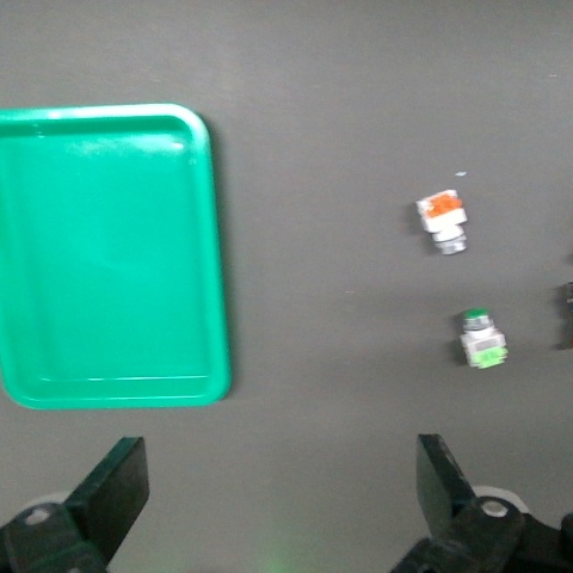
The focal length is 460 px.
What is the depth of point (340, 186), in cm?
50.3
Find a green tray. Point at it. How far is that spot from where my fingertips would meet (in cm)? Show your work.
Where the fingertips would meet: pixel (283, 466), depth ≈ 16.4 cm
Green tray: pixel (90, 208), depth ≈ 51.1 cm
Forward = object depth - fingertip depth = 51.1 - 16.4 = 34.7 cm
Right of the fingertips ≈ -23.7 cm
Down from the fingertips ≈ -15.5 cm
Total distance = √(forward² + right² + down²) = √(34.7² + (-23.7)² + (-15.5)²) = 44.8 cm
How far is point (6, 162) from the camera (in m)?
0.500
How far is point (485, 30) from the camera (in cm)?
46.3
